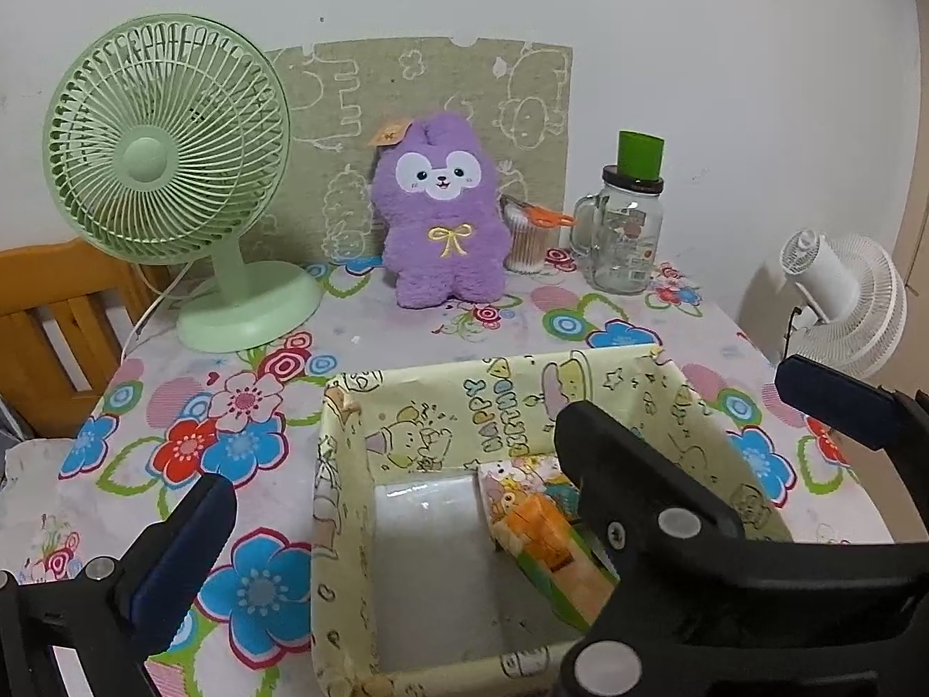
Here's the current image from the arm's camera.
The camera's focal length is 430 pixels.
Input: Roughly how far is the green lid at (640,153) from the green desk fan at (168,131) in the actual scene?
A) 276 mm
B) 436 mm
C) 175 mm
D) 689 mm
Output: B)
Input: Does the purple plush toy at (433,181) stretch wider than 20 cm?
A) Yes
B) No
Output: B)
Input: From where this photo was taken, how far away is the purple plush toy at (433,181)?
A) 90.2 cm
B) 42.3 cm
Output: B)
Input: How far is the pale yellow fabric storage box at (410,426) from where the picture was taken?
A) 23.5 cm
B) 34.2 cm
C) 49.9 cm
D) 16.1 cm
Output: A)
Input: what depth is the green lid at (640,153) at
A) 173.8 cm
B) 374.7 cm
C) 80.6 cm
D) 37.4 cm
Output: D)
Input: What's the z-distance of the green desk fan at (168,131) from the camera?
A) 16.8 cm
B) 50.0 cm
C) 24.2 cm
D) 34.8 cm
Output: C)
